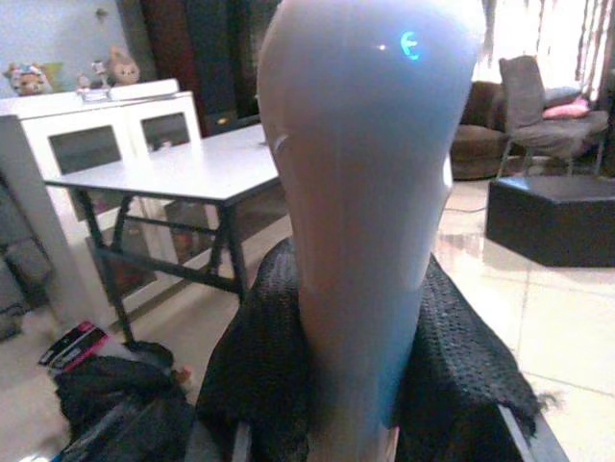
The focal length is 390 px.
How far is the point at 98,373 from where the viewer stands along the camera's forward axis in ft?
2.861

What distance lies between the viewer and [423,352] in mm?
61

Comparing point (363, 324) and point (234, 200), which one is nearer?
point (363, 324)

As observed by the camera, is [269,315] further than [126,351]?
No

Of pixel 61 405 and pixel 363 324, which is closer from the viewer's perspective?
pixel 363 324

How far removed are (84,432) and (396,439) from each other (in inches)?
38.56

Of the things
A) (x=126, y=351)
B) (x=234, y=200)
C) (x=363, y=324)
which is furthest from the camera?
(x=126, y=351)

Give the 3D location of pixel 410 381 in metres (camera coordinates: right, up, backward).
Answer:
(0.016, -0.024, -0.063)

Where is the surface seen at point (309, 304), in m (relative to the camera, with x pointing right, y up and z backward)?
(0.000, -0.011, -0.062)

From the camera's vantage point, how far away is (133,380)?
2.837 feet

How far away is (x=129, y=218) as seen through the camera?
1068mm

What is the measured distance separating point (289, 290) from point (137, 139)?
159.3 cm

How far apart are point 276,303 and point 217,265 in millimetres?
851

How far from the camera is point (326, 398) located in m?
0.069

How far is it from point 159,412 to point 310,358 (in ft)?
2.967

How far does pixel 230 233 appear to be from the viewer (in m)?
0.775

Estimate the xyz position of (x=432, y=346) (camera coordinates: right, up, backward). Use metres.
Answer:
(0.019, -0.017, -0.061)

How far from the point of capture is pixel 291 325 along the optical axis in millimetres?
68

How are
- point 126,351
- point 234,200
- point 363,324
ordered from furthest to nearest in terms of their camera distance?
point 126,351
point 234,200
point 363,324

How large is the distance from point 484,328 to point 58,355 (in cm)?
103.5

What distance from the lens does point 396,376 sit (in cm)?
6.2

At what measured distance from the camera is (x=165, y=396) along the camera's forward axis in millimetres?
910
